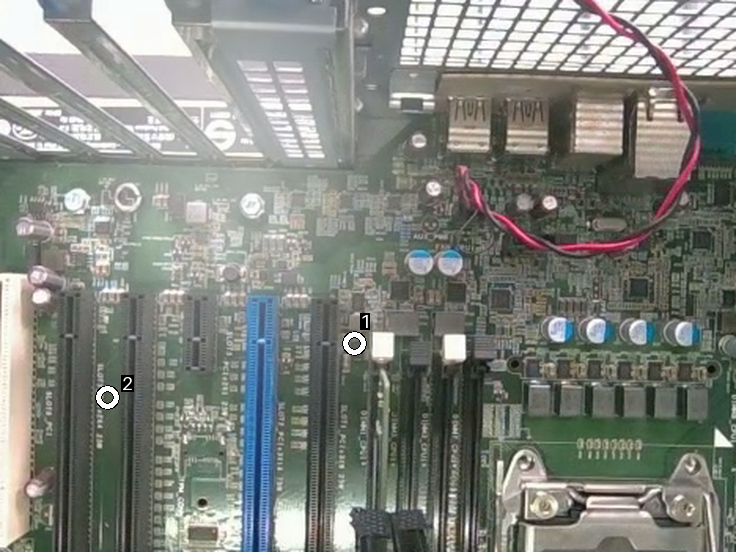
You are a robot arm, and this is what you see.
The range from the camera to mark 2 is 20.6 cm.
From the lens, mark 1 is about 20.8 cm away.
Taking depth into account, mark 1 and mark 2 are 8.5 cm apart.
